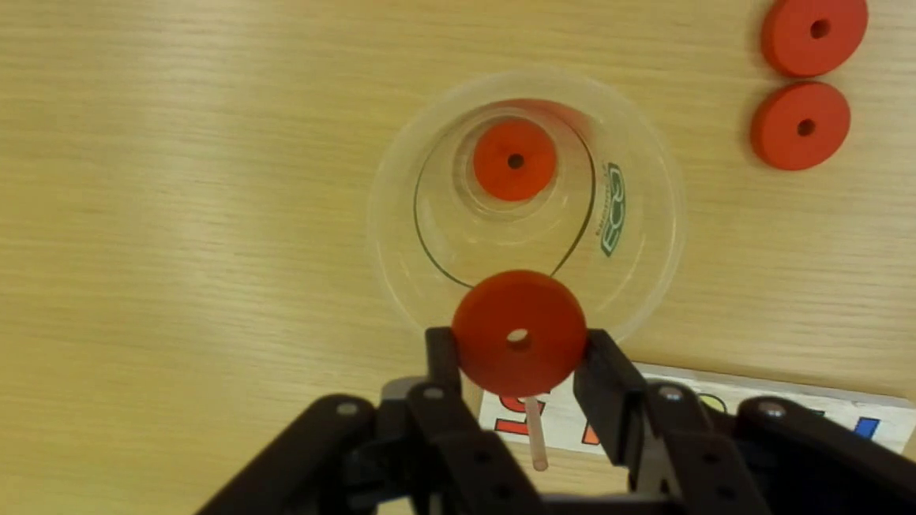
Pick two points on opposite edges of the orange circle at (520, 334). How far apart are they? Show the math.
Physical size ~ 3.7 cm
Opposite edges: (507, 272), (534, 394)
Apparent size = sqrt((534 - 507)**2 + (394 - 272)**2) = 125 px
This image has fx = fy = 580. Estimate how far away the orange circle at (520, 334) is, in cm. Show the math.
Distance from the camera = focal length * physical size / apparent size = 580 * 3.7 / 125 = 17.2 cm
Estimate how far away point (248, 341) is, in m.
0.321
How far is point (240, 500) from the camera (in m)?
0.092
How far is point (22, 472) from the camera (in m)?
0.369
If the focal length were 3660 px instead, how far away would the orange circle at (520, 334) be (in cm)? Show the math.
Distance from the camera = focal length * physical size / apparent size = 3660 * 3.7 / 125 = 108.3 cm
